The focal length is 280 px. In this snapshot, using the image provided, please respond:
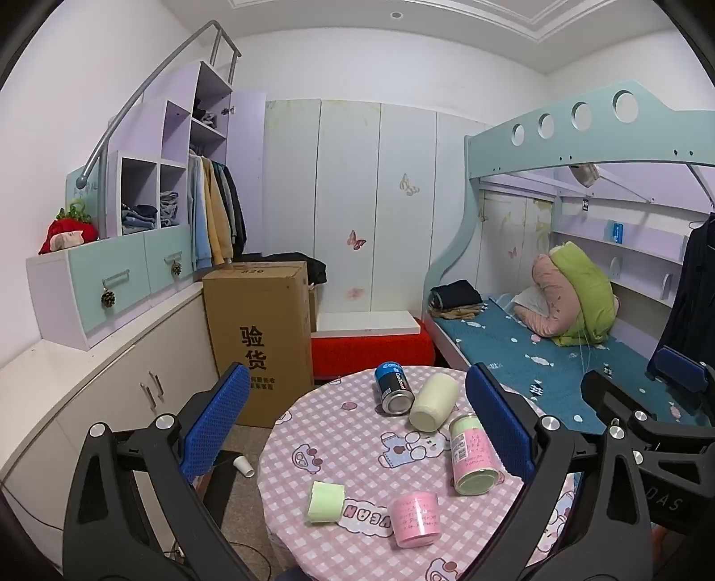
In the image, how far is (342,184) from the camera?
165.8 cm

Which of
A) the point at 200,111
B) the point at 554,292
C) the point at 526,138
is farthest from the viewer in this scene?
the point at 554,292

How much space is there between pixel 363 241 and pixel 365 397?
1328 millimetres

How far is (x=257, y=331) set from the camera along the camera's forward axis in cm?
111.8

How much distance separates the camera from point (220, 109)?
1.355 m

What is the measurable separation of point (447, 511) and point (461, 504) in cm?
2.4

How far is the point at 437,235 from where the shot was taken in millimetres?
1798

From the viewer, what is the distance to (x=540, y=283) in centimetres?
146.0

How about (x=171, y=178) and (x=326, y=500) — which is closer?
(x=326, y=500)

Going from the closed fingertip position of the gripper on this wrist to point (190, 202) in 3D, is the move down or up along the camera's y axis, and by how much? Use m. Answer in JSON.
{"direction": "up", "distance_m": 0.437}

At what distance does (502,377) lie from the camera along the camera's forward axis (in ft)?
3.381

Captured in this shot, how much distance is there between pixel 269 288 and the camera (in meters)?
1.060

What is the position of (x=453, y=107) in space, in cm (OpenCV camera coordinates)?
(68.0, -128.0, 155.7)

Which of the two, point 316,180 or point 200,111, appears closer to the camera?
point 200,111

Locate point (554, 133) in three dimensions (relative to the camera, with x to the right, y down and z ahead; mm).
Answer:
(821, -644, 790)

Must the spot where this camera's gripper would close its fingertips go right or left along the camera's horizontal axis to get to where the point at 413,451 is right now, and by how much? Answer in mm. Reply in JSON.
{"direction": "right", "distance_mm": 94}

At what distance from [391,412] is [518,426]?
0.463m

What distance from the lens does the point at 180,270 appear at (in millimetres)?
1003

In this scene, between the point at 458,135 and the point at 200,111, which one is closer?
the point at 200,111

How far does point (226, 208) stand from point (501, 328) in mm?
1741

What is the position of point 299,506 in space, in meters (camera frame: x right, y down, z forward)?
(-0.083, 0.310, 0.290)

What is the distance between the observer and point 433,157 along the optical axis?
164.9 cm

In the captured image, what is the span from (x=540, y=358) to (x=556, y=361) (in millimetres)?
95

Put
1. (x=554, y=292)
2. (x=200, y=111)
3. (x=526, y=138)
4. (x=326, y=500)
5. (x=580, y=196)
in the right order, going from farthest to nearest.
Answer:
1. (x=580, y=196)
2. (x=554, y=292)
3. (x=200, y=111)
4. (x=526, y=138)
5. (x=326, y=500)

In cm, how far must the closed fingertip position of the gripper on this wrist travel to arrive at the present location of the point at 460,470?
31.8

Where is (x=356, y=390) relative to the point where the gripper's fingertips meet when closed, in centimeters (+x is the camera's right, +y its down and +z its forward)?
(-0.3, 19.4, 44.9)

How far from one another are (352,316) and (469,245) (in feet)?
3.157
